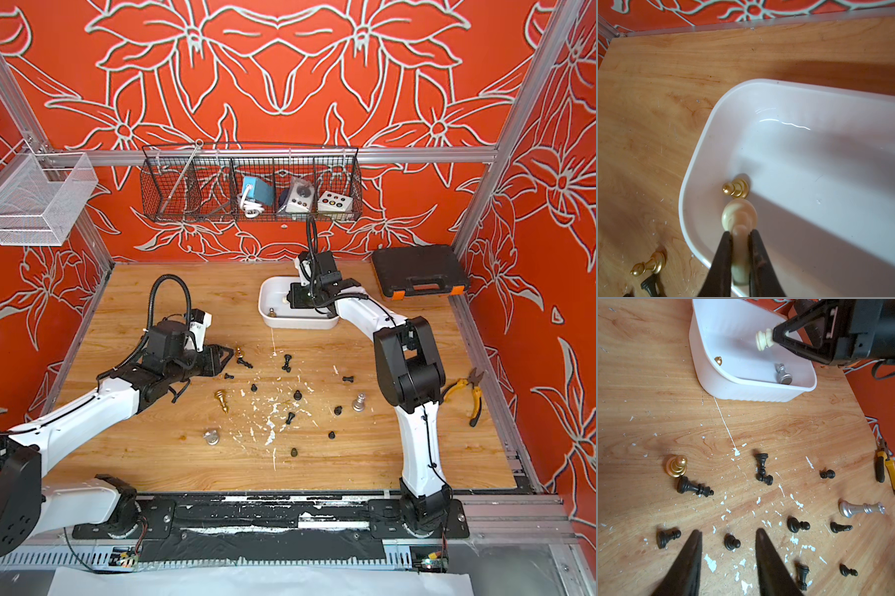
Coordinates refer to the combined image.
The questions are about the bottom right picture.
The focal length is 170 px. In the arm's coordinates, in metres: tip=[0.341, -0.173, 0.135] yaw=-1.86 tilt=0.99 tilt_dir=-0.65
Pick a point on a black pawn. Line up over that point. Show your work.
Black pawn: at (731, 542)
Going straight down, the gripper lands at: (679, 530)
Error right in the image ≈ 0.062 m
Error up in the image ≈ -0.013 m
Image right, in the arm's axes = (cos(yaw), sin(yaw)) = (cos(-1.86), sin(-1.86)) = (-0.285, -0.958)
Image up, in the arm's axes = (-sin(yaw), cos(yaw)) = (0.958, -0.285)
Move = error right · image right + error up · image up = 0.062 · (-0.285, -0.958) + (-0.013) · (0.958, -0.285) = (-0.030, -0.056) m
New position = tip + move = (0.341, -0.173) + (-0.030, -0.056) = (0.311, -0.229) m
Length of the move = √((-0.030)² + (-0.056)²) = 0.064 m
Lined up to begin with (within 0.02 m)? 0.064 ≥ 0.02, so no
